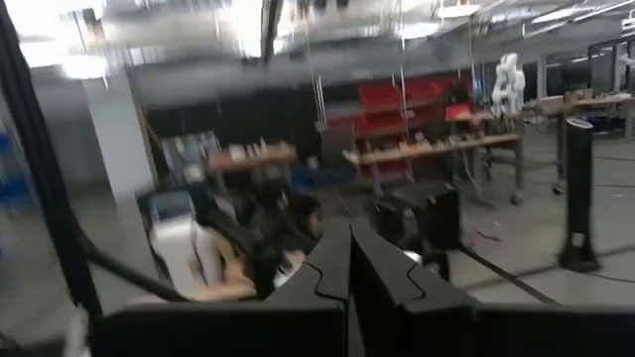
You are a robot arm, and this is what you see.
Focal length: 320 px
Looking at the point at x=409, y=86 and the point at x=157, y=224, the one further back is the point at x=409, y=86.
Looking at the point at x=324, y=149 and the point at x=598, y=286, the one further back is the point at x=324, y=149.
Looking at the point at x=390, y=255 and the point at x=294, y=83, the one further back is the point at x=294, y=83.
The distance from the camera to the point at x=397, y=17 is 14 ft.
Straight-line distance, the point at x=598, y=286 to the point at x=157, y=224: 10 ft.
